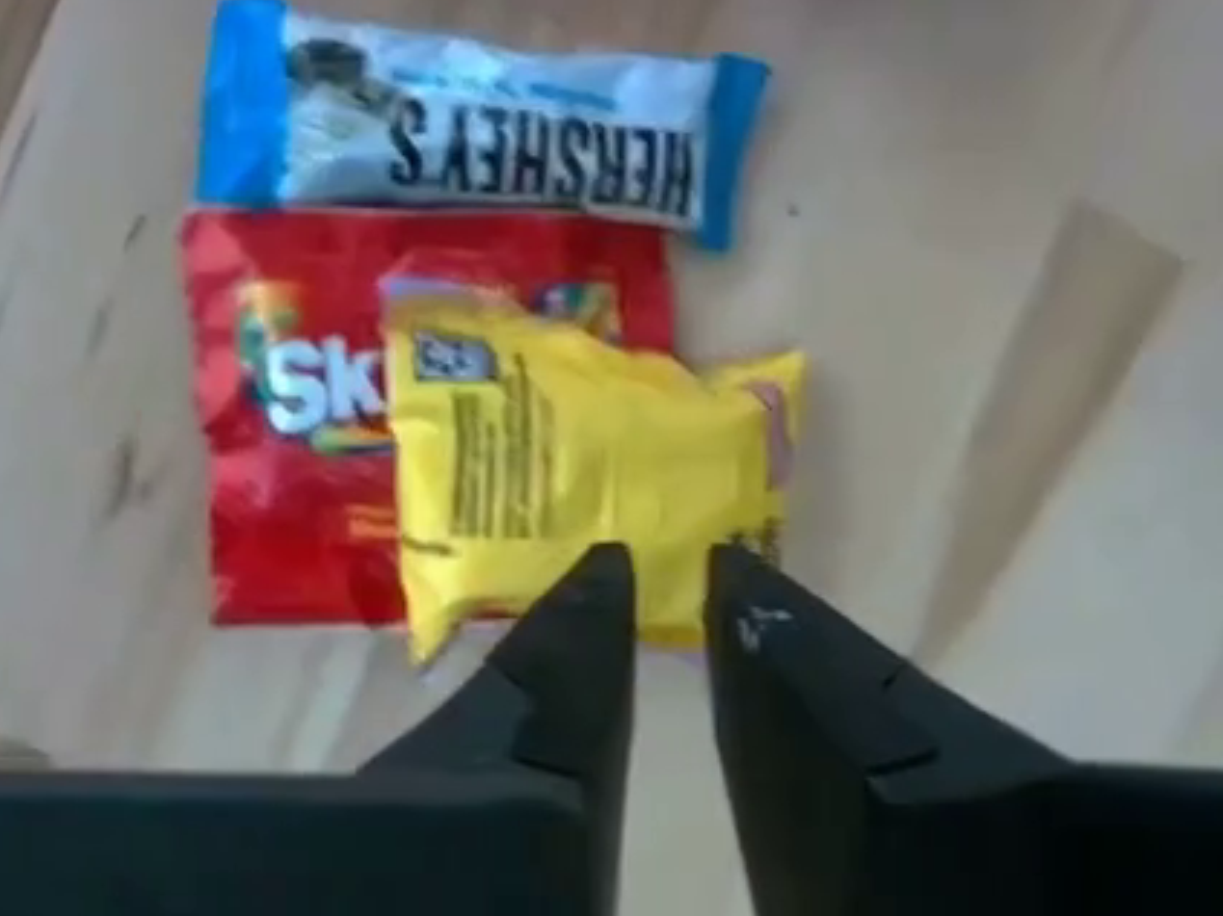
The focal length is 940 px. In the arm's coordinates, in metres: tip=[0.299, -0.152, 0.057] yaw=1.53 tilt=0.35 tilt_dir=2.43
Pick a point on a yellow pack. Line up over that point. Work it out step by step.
Yellow pack: pixel (573, 466)
Spot straight below the gripper: (604, 533)
Error right in the picture ≈ -0.004 m
Error up in the picture ≈ 0.011 m
Picture right, in the arm's axes = (cos(yaw), sin(yaw)) = (cos(1.53), sin(1.53)) = (0.041, 0.999)
Picture up, in the arm's axes = (-sin(yaw), cos(yaw)) = (-0.999, 0.041)
Move = error right × picture right + error up × picture up = -0.004 × (0.041, 0.999) + 0.011 × (-0.999, 0.041) = (-0.011, -0.004) m
Goal = tip + move = (0.299, -0.152) + (-0.011, -0.004) = (0.288, -0.156) m
Length of the move = √((-0.011)² + (-0.004)²) = 0.012 m
Already lined up (within 0.02 m)? 0.012 < 0.02, so yes
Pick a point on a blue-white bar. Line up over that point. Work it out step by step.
Blue-white bar: pixel (487, 148)
Spot straight below the gripper: (604, 533)
Error right in the picture ≈ -0.017 m
Error up in the picture ≈ 0.061 m
Picture right, in the arm's axes = (cos(yaw), sin(yaw)) = (cos(1.53), sin(1.53)) = (0.041, 0.999)
Picture up, in the arm's axes = (-sin(yaw), cos(yaw)) = (-0.999, 0.041)
Move = error right × picture right + error up × picture up = -0.017 × (0.041, 0.999) + 0.061 × (-0.999, 0.041) = (-0.062, -0.014) m
Goal = tip + move = (0.299, -0.152) + (-0.062, -0.014) = (0.237, -0.166) m
Length of the move = √((-0.062)² + (-0.014)²) = 0.064 m
Already lined up (within 0.02 m)? 0.064 ≥ 0.02, so no
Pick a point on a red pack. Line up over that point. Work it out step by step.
Red pack: pixel (287, 481)
Spot straight below the gripper: (604, 533)
Error right in the picture ≈ -0.049 m
Error up in the picture ≈ 0.008 m
Picture right, in the arm's axes = (cos(yaw), sin(yaw)) = (cos(1.53), sin(1.53)) = (0.041, 0.999)
Picture up, in the arm's axes = (-sin(yaw), cos(yaw)) = (-0.999, 0.041)
Move = error right × picture right + error up × picture up = -0.049 × (0.041, 0.999) + 0.008 × (-0.999, 0.041) = (-0.010, -0.049) m
Goal = tip + move = (0.299, -0.152) + (-0.010, -0.049) = (0.289, -0.201) m
Length of the move = √((-0.010)² + (-0.049)²) = 0.050 m
Already lined up (within 0.02 m)? 0.050 ≥ 0.02, so no
